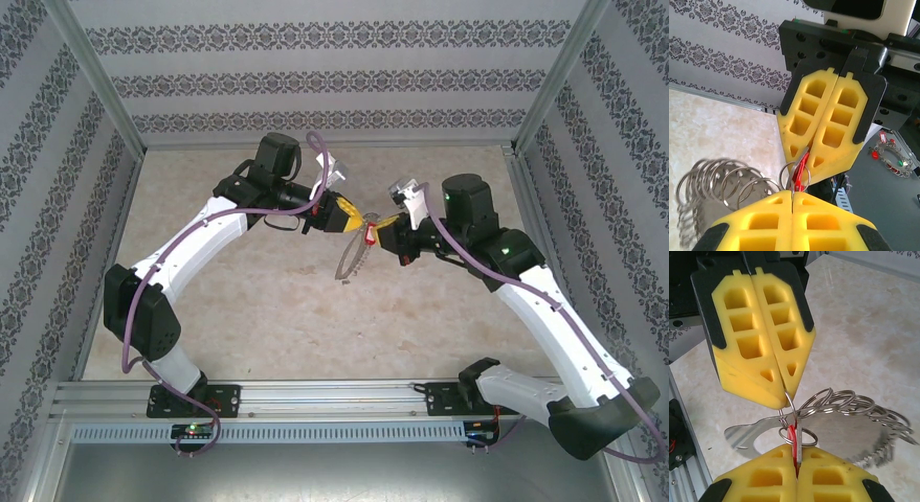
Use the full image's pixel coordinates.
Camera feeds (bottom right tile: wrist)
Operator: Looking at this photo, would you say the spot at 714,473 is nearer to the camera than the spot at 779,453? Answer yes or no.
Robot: No.
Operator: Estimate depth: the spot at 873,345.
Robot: Roughly 48.8 cm.
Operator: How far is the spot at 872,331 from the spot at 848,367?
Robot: Roughly 12.1 cm.
